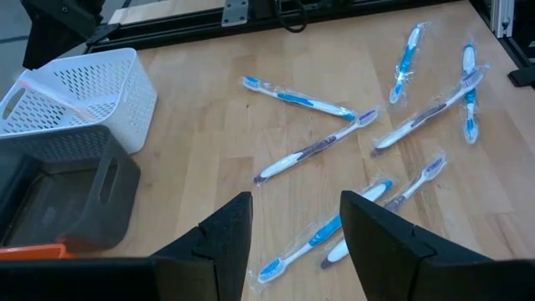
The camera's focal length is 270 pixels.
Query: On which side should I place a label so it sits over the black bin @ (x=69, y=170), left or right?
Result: left
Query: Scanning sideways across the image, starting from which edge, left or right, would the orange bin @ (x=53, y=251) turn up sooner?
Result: left
